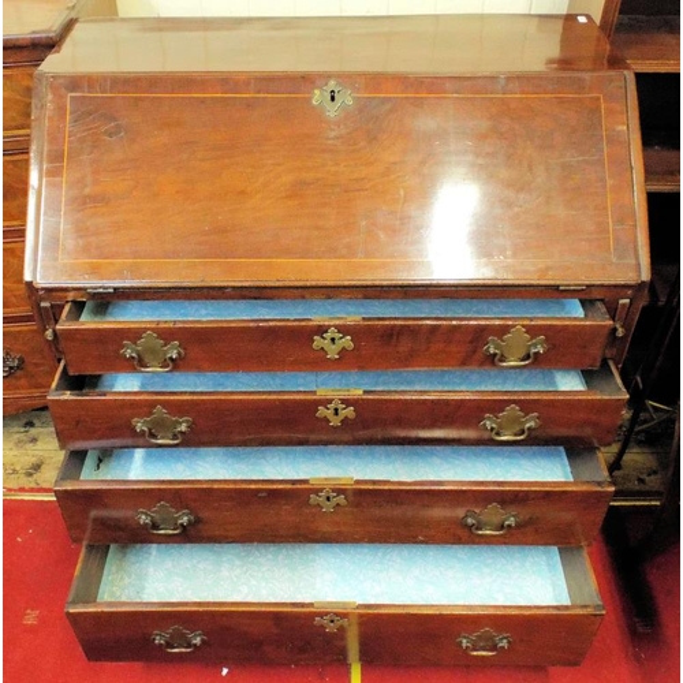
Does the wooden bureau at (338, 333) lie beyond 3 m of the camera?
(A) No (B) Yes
(A) No
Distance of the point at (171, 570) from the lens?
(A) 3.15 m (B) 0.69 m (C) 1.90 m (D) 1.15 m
(C) 1.90 m
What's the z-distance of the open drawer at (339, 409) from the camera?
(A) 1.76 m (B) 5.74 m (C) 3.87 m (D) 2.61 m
(A) 1.76 m
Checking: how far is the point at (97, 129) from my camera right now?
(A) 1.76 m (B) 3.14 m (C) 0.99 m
(A) 1.76 m
